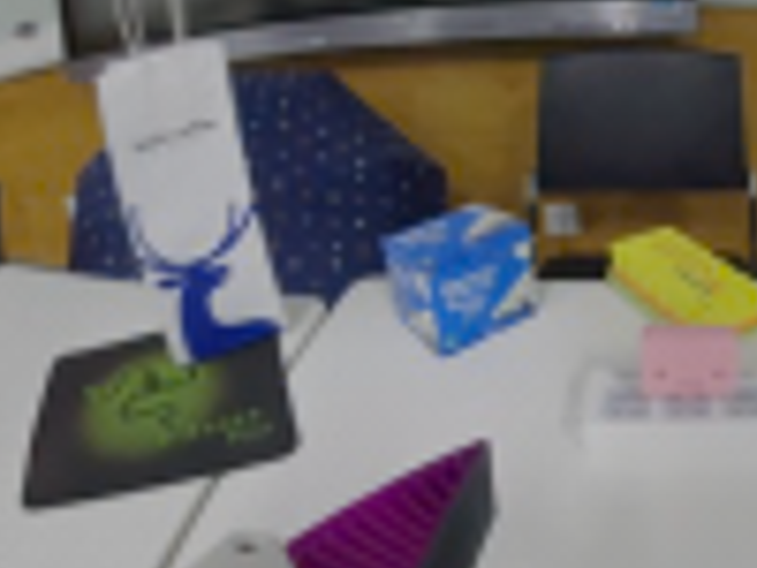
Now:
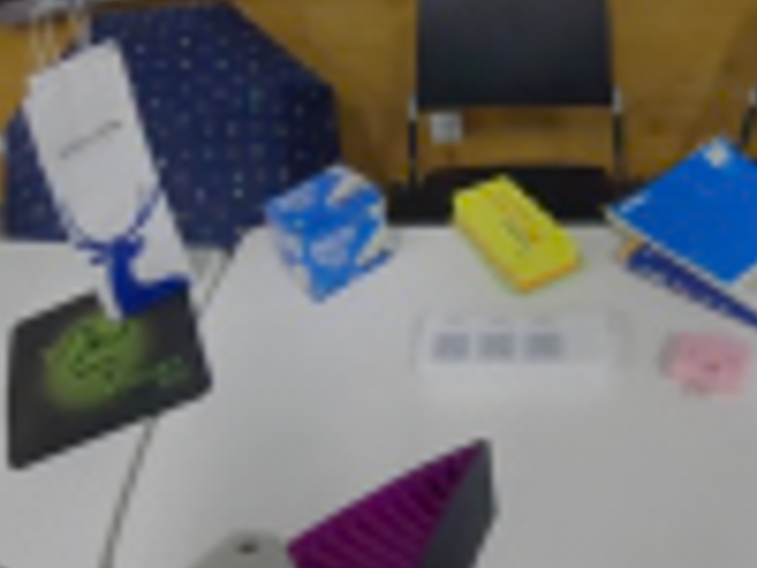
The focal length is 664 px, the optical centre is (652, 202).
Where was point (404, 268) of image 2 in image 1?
[551, 325]
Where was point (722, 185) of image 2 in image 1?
out of view
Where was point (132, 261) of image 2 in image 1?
[211, 293]
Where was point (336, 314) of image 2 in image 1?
[468, 369]
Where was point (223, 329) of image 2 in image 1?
[317, 384]
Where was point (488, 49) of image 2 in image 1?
[614, 127]
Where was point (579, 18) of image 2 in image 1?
[710, 95]
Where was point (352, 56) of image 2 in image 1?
[463, 141]
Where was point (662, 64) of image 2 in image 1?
out of view
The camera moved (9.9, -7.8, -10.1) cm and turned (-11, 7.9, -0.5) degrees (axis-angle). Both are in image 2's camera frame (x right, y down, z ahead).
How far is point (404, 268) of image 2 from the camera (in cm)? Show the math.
In image 1: (551, 325)
Lens distortion: too large to triangulate
Estimated depth ≈ 70.2 cm
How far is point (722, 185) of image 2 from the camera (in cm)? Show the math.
In image 1: out of view, so can't triangulate
Estimated depth ≈ 82.0 cm
